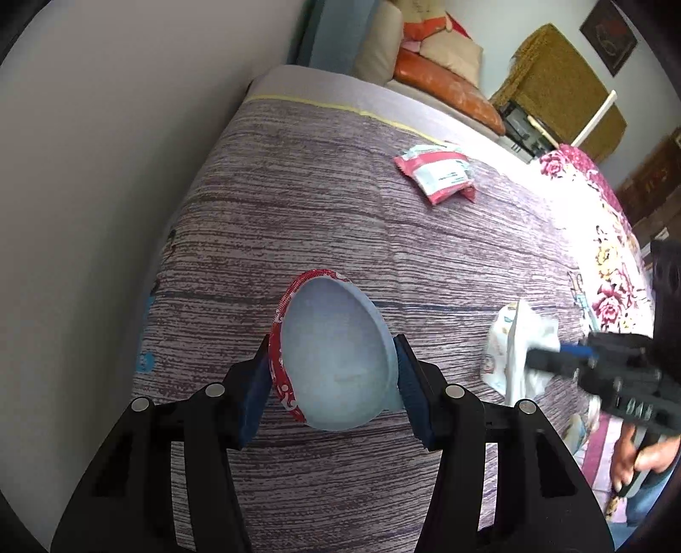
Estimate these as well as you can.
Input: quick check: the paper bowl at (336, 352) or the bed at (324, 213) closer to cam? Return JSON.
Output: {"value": "paper bowl"}
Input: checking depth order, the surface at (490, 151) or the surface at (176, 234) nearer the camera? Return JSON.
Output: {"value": "surface at (176, 234)"}
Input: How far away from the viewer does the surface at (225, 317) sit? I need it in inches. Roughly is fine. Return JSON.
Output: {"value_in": 6}
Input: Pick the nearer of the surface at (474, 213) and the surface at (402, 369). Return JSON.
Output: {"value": "surface at (402, 369)"}
